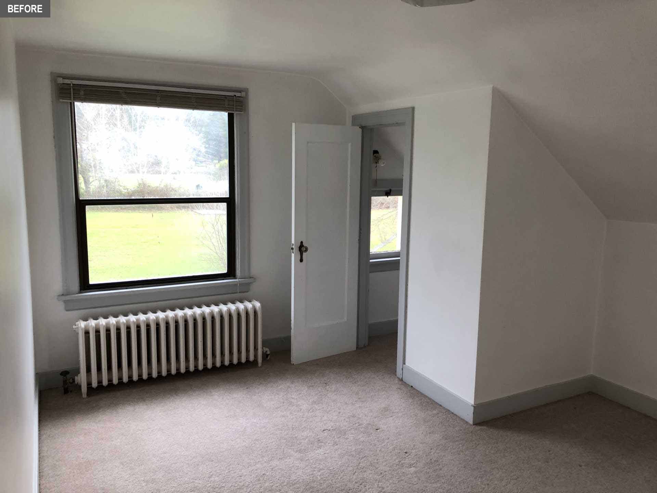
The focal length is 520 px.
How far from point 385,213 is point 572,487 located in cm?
321

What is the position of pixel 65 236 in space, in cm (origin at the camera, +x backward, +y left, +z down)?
(-388, 196, -8)

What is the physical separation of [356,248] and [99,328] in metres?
2.26

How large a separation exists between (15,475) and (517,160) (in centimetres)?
316

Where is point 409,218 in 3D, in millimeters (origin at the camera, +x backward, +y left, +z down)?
(-4055, -631, -220)

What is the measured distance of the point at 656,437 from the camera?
136 inches

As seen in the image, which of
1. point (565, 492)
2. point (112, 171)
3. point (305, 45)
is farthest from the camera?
point (112, 171)

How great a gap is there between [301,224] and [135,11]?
7.01ft

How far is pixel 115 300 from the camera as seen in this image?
410cm

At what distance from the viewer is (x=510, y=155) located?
3418 mm

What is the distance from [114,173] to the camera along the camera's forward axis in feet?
13.2

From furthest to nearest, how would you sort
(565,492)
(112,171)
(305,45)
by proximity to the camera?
(112,171)
(305,45)
(565,492)

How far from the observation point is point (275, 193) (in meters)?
4.68

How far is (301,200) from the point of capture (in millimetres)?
4406

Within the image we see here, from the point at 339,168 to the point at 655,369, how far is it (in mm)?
2869

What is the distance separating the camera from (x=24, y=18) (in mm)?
2818

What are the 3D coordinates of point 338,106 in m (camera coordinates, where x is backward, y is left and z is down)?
(-4.84, -0.09, -1.30)

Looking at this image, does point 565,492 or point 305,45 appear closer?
point 565,492

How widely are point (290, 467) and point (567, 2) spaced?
9.07ft

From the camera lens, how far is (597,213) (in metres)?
3.92

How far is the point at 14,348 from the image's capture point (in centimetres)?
208

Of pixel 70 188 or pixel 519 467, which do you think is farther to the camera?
pixel 70 188

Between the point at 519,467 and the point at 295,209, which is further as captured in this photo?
the point at 295,209
